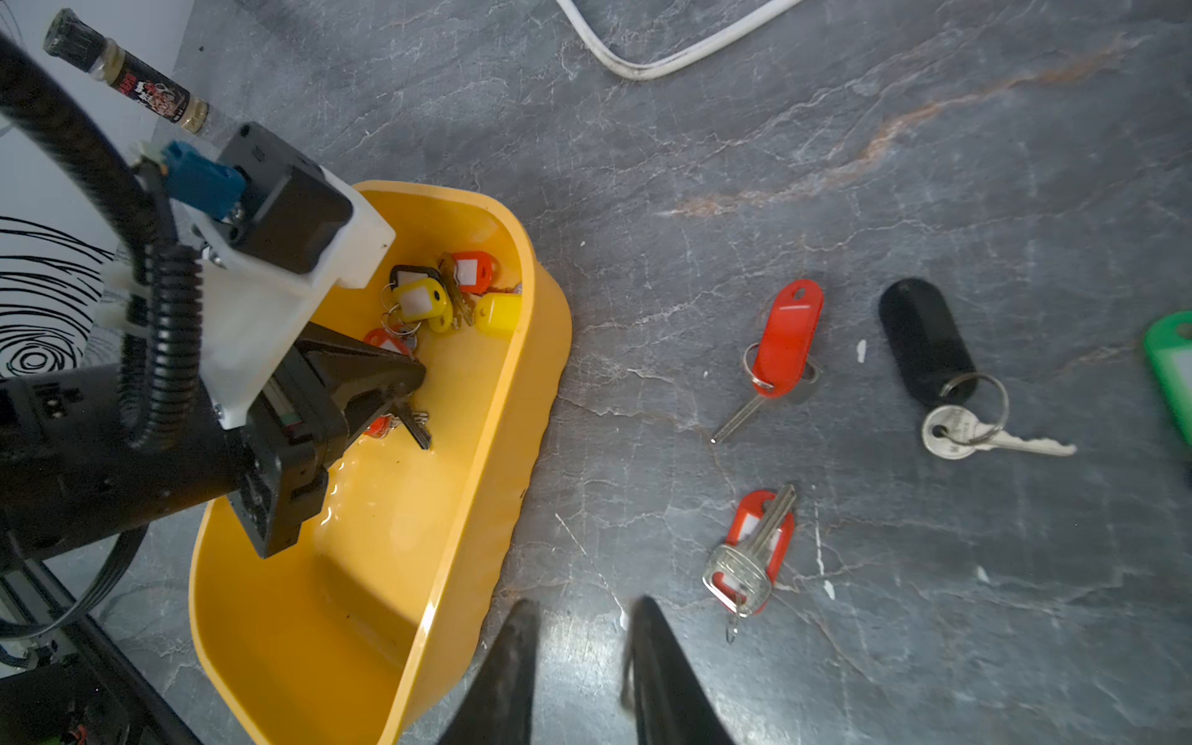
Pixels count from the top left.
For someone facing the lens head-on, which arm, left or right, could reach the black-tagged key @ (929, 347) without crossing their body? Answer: left
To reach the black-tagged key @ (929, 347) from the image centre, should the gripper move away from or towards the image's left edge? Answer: away from
